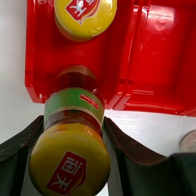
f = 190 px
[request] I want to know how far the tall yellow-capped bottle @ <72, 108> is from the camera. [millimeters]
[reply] Approx. 103 mm.
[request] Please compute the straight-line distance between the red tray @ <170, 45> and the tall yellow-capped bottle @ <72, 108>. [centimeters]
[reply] Approx. 24.6 cm.
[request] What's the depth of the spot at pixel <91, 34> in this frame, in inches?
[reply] Approx. 3.9 in.
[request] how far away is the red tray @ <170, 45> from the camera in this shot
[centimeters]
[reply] Approx. 29.6 cm.
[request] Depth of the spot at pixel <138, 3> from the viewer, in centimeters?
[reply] Approx. 19.8 cm.
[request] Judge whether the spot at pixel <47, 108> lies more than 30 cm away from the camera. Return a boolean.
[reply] False
